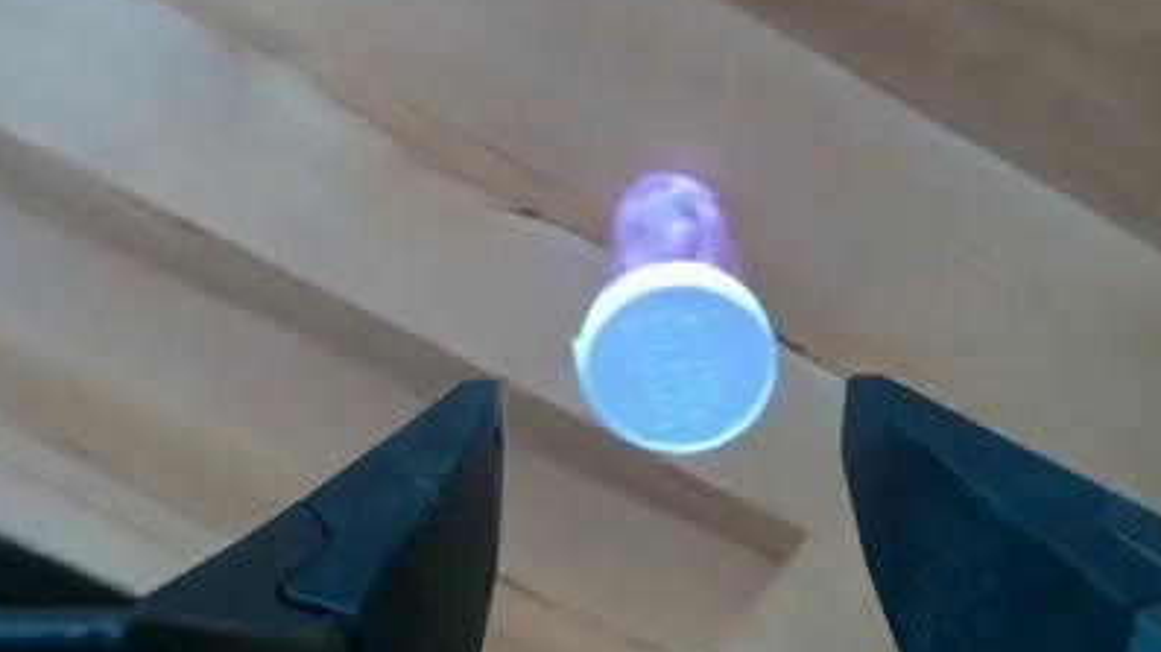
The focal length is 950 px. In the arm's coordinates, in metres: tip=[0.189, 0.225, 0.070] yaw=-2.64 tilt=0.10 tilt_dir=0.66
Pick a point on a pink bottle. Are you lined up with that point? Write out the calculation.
Pink bottle: at (671, 328)
Spot straight below the gripper: (693, 370)
Gap right in the image ≈ -0.004 m
Gap up in the image ≈ 0.006 m
Image right, in the arm's axes = (cos(yaw), sin(yaw)) = (cos(-2.64), sin(-2.64)) = (-0.877, -0.481)
Image up, in the arm's axes = (-sin(yaw), cos(yaw)) = (0.481, -0.877)
Move = gap right × image right + gap up × image up = -0.004 × (-0.877, -0.481) + 0.006 × (0.481, -0.877) = (0.006, -0.003) m
Goal = tip + move = (0.189, 0.225) + (0.006, -0.003) = (0.195, 0.222) m
Length of the move = √(0.006² + (-0.003)²) = 0.007 m
Lined up (within 0.02 m)? 0.007 < 0.02, so yes
